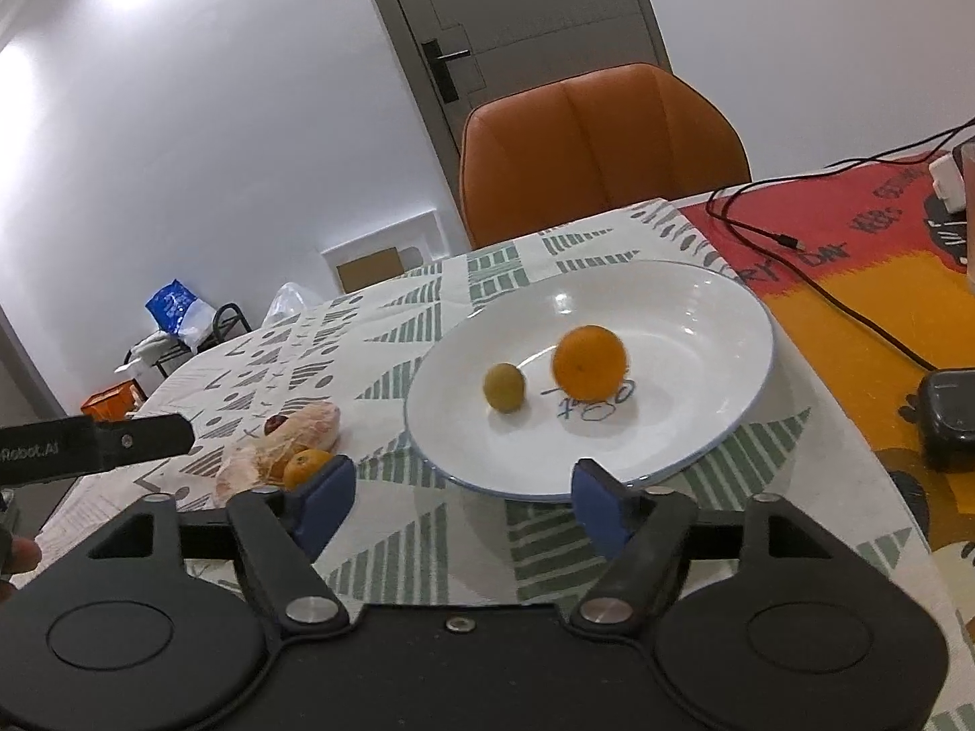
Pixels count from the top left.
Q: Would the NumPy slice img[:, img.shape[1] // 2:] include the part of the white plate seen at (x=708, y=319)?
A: yes
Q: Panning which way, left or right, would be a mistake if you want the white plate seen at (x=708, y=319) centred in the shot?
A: left
